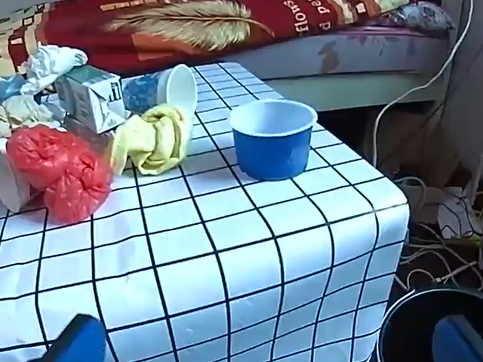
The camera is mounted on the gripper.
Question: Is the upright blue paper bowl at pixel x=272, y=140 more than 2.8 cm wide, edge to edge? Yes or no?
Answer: Yes.

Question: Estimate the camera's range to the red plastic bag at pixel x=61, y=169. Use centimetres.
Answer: Estimated at 29.4 cm.

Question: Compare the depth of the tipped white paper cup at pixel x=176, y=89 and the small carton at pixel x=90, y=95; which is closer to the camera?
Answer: That's the small carton.

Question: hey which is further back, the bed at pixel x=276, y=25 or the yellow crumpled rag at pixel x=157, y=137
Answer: Probably the bed.

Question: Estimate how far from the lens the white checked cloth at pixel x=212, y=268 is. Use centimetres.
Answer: 27.7 cm from the camera.

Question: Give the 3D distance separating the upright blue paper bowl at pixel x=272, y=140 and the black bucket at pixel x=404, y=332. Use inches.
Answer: They're about 14.5 in apart.

